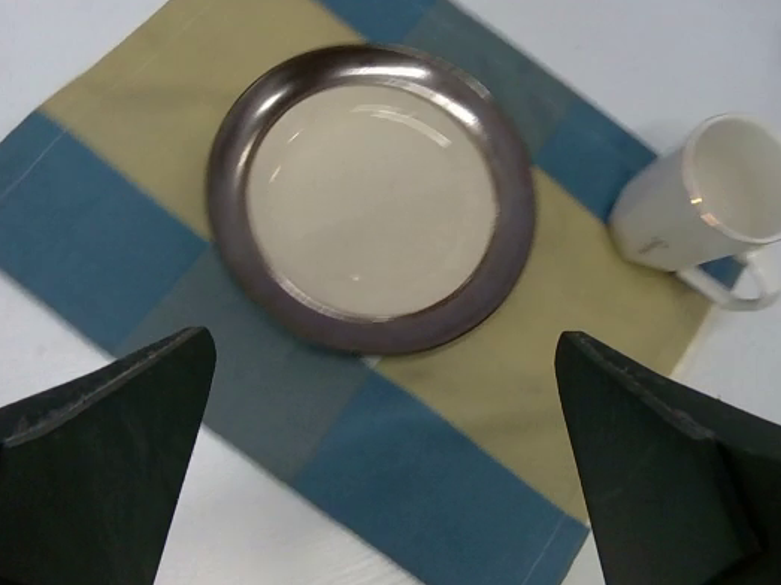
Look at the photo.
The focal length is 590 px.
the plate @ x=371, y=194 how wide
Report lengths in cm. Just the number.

21.9

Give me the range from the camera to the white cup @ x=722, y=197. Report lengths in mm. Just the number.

392

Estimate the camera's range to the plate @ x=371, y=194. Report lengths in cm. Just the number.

40.9

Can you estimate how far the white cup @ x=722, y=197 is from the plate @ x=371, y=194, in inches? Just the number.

9.4

